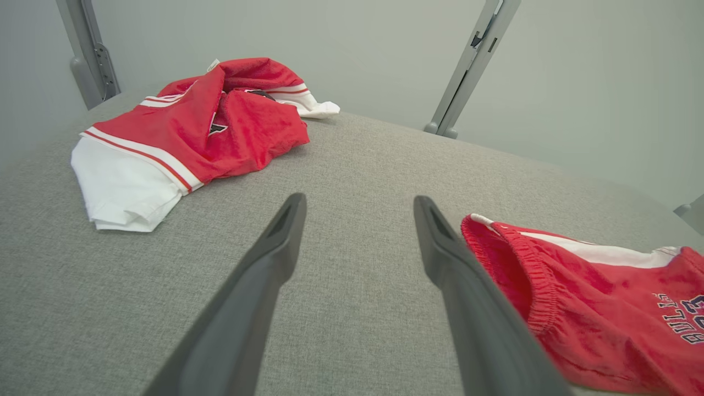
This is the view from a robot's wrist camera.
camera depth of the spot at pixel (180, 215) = 9 inches
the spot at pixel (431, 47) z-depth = 27 inches
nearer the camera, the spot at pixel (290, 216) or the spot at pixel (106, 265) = the spot at pixel (290, 216)
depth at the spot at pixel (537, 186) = 16 inches
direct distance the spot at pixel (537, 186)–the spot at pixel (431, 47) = 18 inches
